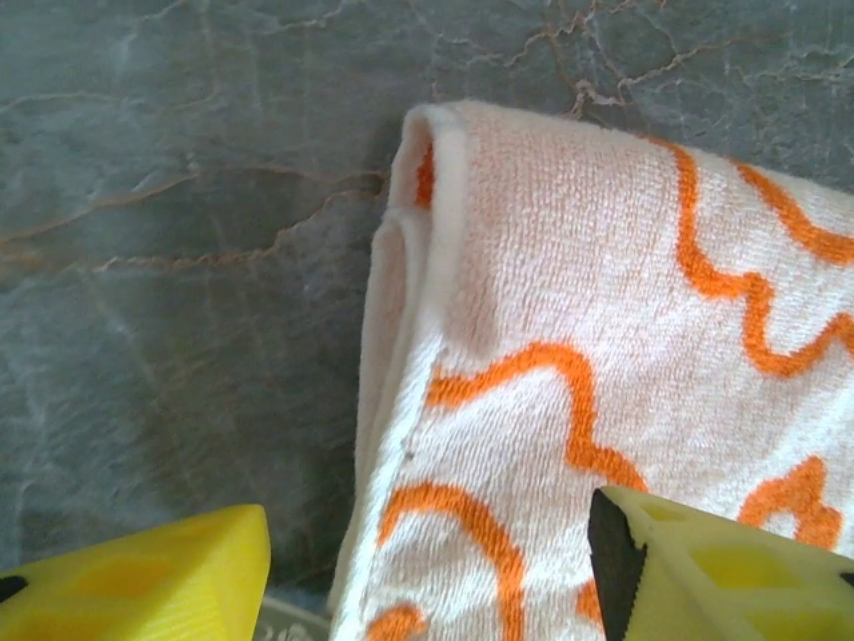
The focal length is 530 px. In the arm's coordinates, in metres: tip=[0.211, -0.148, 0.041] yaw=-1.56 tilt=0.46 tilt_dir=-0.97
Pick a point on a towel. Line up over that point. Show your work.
Towel: at (601, 306)
Going straight down, the gripper lands at: (406, 488)
Gap right in the image ≈ 0.043 m
Gap up in the image ≈ 0.034 m
Image right, in the arm's axes = (cos(yaw), sin(yaw)) = (cos(-1.56), sin(-1.56)) = (0.011, -1.000)
Image up, in the arm's axes = (-sin(yaw), cos(yaw)) = (1.000, 0.011)
Move = gap right × image right + gap up × image up = 0.043 × (0.011, -1.000) + 0.034 × (1.000, 0.011) = (0.034, -0.043) m
New position = tip + move = (0.211, -0.148) + (0.034, -0.043) = (0.245, -0.191) m
Length of the move = √(0.034² + (-0.043)²) = 0.055 m
Already lined up (within 0.02 m)? 0.055 ≥ 0.02, so no
